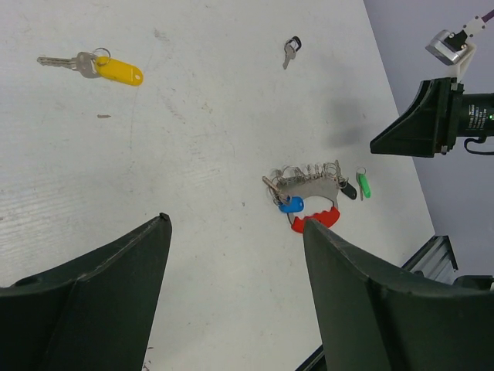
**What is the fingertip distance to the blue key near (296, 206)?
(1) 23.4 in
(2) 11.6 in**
2

